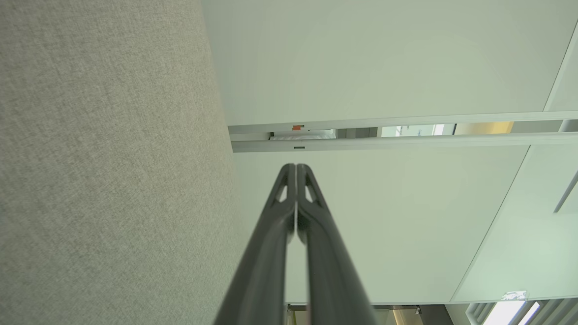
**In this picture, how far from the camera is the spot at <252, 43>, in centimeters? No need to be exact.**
64 centimeters.

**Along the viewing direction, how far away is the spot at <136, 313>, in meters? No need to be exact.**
0.20 meters.

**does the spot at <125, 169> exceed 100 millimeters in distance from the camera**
Yep.

